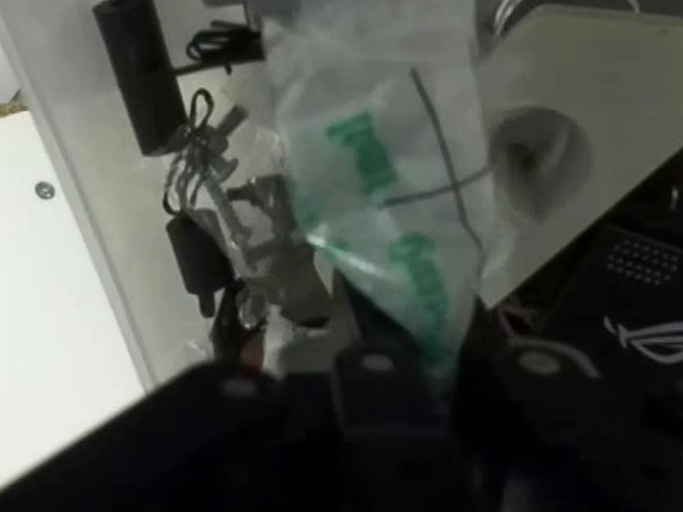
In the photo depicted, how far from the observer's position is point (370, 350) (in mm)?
132

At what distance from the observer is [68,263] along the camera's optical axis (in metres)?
0.38

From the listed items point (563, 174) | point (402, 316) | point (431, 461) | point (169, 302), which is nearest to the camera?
point (431, 461)

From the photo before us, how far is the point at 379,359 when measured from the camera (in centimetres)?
13.0

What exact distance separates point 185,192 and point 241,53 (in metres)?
0.03

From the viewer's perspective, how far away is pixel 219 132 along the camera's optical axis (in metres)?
0.21

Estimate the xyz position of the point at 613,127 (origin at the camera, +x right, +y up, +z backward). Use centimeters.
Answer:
(4.4, 2.1, -16.7)

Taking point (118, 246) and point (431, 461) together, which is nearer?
point (431, 461)

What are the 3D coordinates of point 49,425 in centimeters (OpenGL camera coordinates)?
(-13.3, -7.8, -42.9)

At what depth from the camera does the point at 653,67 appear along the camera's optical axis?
160 mm

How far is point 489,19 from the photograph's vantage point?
182mm

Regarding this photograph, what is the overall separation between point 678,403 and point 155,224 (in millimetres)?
115

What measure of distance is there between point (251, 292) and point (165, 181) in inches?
1.25

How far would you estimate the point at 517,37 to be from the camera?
6.22 inches

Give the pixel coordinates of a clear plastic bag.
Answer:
(391, 144)

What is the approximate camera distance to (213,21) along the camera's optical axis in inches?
7.65

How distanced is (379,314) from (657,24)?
62 mm

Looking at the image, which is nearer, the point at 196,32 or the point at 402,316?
the point at 402,316
